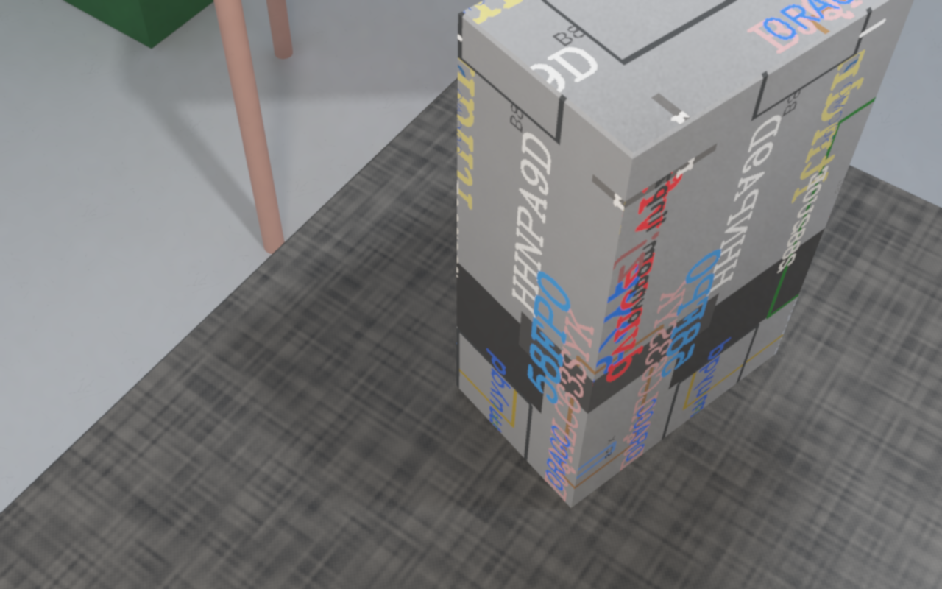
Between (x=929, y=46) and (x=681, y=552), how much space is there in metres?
1.634

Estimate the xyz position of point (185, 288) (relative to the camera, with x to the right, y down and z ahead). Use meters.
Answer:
(-0.368, -0.008, 1.517)

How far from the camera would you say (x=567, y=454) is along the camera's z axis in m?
0.375

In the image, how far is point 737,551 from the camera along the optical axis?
1.275 feet

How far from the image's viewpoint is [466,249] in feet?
1.172

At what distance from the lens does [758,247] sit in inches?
13.76

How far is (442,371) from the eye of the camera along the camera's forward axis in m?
0.430

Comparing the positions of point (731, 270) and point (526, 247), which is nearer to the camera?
point (526, 247)

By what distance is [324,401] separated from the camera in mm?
421

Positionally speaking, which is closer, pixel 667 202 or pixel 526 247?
pixel 667 202

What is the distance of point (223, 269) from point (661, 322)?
4.123 feet

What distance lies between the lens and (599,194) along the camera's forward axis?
0.917 feet

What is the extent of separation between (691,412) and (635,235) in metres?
0.143

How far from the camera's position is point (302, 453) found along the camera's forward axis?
40.8 centimetres

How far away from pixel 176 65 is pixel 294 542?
1496 mm

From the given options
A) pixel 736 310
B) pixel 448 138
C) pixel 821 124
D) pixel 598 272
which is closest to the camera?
pixel 598 272

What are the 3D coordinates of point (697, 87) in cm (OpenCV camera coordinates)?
(5.3, -4.8, 27.4)
